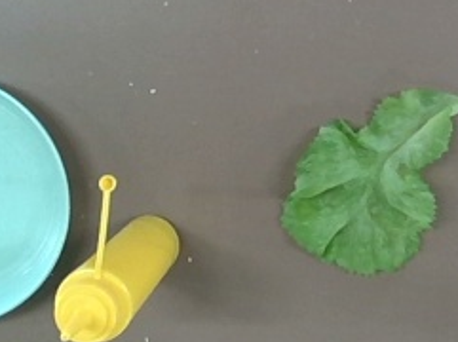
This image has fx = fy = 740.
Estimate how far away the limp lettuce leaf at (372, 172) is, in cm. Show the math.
Actual size ≈ 14.5 cm
Opposite edges: (341, 266), (399, 92)
Apparent size = sqrt((399 - 341)^2 + (266 - 92)^2) = 183 px
Distance from the camera = focal length * actual size / apparent size = 740 * 14.5 / 183 = 58.6 cm
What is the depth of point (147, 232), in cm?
53.6
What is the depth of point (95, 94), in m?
0.576
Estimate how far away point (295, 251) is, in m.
0.586
